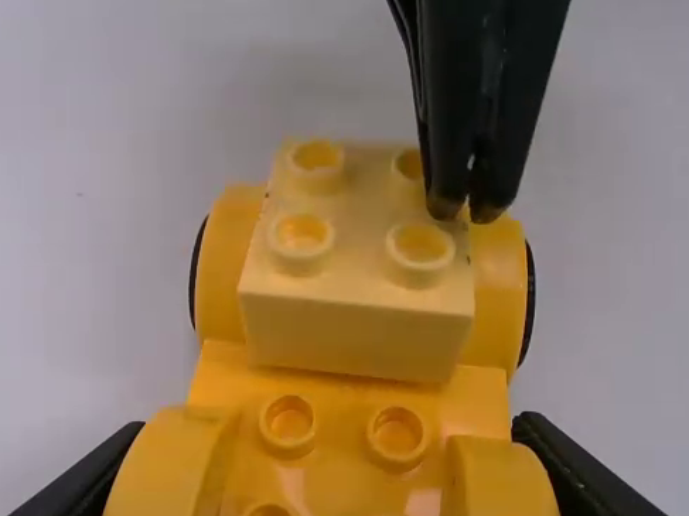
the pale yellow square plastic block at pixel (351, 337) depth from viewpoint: 8.2 cm
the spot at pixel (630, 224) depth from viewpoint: 14.0 cm
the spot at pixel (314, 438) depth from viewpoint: 8.3 cm
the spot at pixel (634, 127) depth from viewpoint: 16.4 cm
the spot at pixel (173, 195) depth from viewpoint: 14.2 cm
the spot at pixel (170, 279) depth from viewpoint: 12.6 cm
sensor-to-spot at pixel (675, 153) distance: 15.8 cm
